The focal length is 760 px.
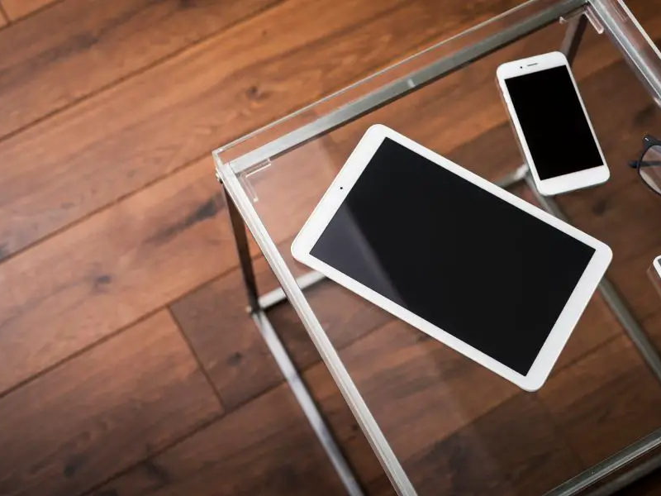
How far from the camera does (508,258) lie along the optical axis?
0.84m

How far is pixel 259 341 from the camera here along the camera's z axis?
118 cm

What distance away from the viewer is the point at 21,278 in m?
1.19

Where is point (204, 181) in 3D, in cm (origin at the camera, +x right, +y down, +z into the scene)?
(-20, -11, 124)

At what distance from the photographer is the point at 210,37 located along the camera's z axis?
1299 millimetres

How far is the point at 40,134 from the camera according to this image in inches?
49.3

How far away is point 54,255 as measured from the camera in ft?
3.94

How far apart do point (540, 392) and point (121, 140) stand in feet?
2.57

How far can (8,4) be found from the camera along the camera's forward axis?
1.30 meters

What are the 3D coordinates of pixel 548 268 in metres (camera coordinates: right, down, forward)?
(0.24, 0.02, 0.84)

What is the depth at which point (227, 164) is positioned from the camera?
0.85 metres

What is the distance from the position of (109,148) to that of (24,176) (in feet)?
0.46

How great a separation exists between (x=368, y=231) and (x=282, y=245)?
9cm

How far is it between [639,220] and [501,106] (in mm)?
211

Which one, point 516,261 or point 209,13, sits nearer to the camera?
point 516,261

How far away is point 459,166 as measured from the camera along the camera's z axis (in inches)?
34.6

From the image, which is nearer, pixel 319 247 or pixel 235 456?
pixel 319 247

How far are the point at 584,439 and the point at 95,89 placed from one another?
931mm

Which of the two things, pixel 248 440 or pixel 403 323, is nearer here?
pixel 403 323

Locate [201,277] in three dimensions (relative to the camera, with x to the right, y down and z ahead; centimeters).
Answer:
(-20, 5, 120)

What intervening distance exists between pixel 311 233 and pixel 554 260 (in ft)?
0.90
